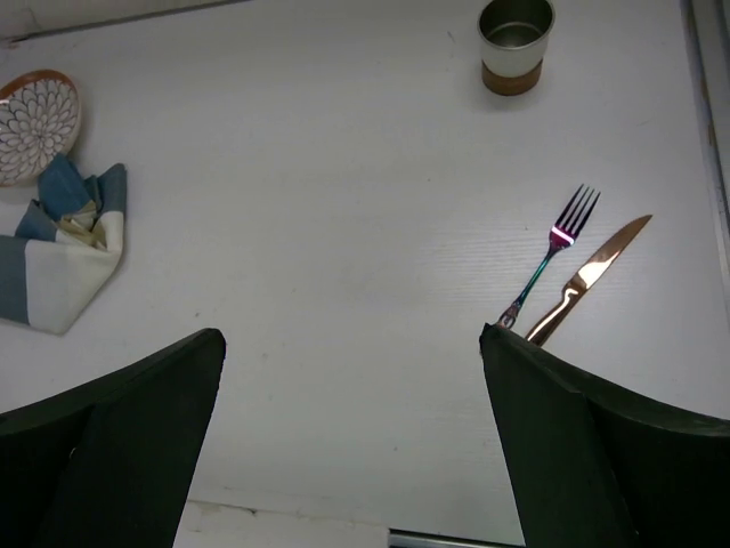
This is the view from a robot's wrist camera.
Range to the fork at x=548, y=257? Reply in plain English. The distance from the camera to the fork at x=548, y=257 is 0.468 m.
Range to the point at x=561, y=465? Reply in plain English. The distance from the camera to the point at x=561, y=465 is 0.089 m.
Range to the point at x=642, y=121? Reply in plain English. The distance from the camera to the point at x=642, y=121 is 0.487 m.
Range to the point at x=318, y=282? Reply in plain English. The distance from the camera to the point at x=318, y=282 is 0.525 m.
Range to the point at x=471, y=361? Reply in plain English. The distance from the camera to the point at x=471, y=361 is 0.461 m.
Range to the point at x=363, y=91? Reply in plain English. The distance from the camera to the point at x=363, y=91 is 0.584 m.
